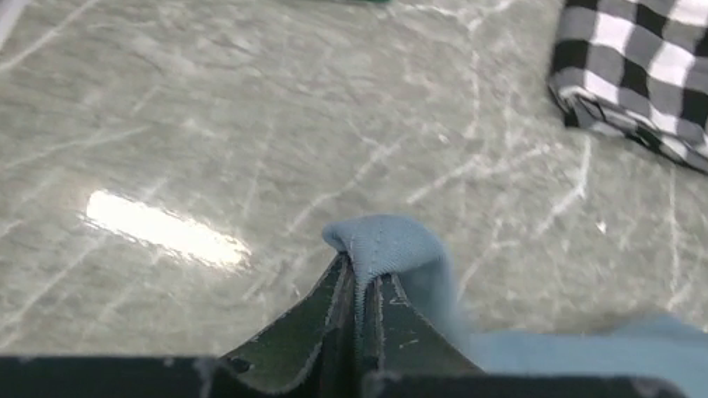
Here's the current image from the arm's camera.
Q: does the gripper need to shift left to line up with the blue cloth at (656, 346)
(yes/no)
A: No
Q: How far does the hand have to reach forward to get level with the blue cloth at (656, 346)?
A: Estimated 12.1 cm.
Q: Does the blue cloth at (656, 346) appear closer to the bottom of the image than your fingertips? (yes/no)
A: Yes.
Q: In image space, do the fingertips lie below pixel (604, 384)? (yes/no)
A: No.
